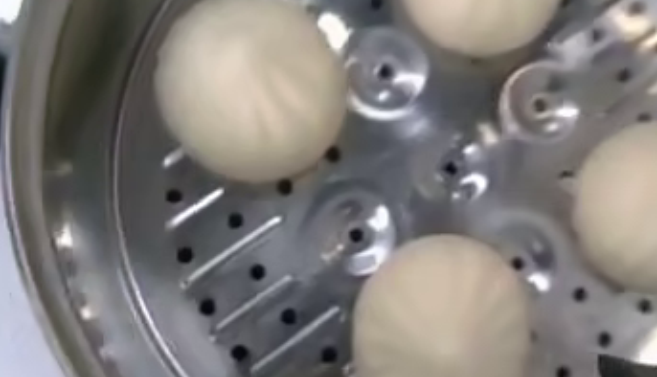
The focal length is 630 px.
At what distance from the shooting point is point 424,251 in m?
0.228

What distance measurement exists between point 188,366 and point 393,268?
0.096 meters

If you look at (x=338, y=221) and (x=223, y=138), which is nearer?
(x=223, y=138)

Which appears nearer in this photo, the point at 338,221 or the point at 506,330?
the point at 506,330

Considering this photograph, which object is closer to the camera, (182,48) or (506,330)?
(506,330)

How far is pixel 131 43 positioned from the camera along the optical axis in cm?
27.7

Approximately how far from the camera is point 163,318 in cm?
26.7

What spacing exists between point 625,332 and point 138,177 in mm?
214

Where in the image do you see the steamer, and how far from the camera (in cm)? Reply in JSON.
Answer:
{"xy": [48, 152], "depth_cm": 22.5}

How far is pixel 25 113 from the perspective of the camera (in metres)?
0.218

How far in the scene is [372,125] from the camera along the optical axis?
0.915 feet

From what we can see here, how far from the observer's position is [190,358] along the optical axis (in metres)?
0.263

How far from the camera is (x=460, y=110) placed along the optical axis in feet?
0.906

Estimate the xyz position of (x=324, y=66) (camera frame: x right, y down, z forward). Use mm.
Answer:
(0, -47, 252)

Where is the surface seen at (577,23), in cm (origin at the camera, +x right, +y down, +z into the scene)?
(11.3, -7.6, 27.8)

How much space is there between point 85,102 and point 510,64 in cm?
17.2

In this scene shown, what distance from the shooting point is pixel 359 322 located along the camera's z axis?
9.19 inches

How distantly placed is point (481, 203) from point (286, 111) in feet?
0.299
